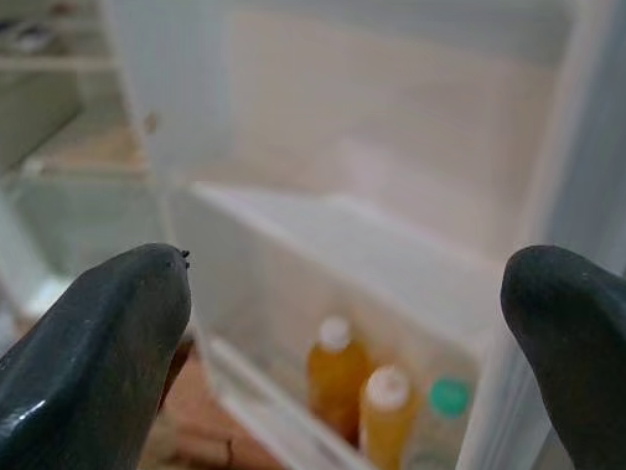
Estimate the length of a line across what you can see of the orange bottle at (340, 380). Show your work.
Real size ≈ 5.8 cm
Edge pixels: (307, 374), (362, 384)
Size in the image = √((362 − 307)² + (384 − 374)²) = 56 px
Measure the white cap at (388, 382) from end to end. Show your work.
Real size ≈ 3.9 cm
Edge pixels: (388, 366), (388, 409)
Size in the image = 409 − 366 = 43 px
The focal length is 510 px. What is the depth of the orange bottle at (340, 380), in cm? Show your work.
Distance = focal length × real size / size in the image = 510 × 5.8 / 56 = 52.8 cm
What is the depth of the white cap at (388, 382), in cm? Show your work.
Distance = focal length × real size / size in the image = 510 × 3.9 / 43 = 46.3 cm
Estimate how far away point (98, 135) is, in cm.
83.5
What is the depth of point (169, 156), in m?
0.460
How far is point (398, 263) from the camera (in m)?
0.362
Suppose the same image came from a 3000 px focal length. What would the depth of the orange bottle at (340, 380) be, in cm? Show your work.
Distance = focal length × real size / size in the image = 3000 × 5.8 / 56 = 310.7 cm
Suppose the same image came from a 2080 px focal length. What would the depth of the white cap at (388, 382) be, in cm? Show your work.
Distance = focal length × real size / size in the image = 2080 × 3.9 / 43 = 188.7 cm
